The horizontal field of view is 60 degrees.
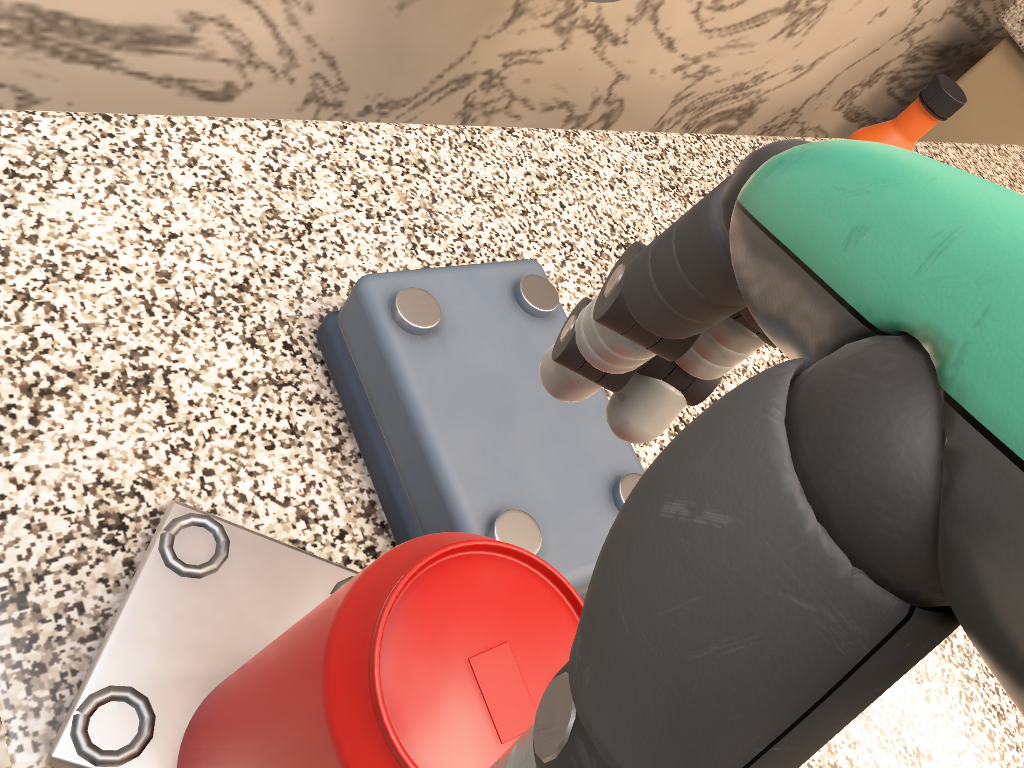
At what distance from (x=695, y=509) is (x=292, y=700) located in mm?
193

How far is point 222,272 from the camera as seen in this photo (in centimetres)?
55.2

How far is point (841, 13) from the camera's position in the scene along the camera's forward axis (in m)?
1.681

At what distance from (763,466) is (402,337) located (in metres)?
0.409

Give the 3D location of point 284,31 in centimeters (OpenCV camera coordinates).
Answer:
(-29.9, -46.4, 116.3)

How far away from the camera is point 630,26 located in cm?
145.2

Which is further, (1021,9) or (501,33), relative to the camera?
(1021,9)

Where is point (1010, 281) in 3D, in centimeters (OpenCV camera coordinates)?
(4.9, -1.0, 8.7)

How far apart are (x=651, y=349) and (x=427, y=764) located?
12.0 cm

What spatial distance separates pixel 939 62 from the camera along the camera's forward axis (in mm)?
2036

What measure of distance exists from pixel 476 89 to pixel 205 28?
0.462 m

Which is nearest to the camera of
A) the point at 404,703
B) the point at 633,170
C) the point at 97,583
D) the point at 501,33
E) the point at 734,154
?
the point at 404,703

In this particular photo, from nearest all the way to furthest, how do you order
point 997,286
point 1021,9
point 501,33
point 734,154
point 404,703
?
point 997,286 < point 404,703 < point 734,154 < point 501,33 < point 1021,9

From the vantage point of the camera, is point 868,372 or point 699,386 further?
point 699,386

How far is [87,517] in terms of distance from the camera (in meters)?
0.441

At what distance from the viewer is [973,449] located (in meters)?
0.081

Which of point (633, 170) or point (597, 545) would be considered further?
point (633, 170)

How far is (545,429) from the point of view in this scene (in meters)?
0.508

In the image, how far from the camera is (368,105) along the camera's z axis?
1359 millimetres

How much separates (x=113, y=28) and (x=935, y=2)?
1562 millimetres

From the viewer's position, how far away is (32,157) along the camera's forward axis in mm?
528

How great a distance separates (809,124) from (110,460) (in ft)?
6.328

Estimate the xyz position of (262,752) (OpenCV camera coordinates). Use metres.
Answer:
(-0.078, 0.116, 0.277)
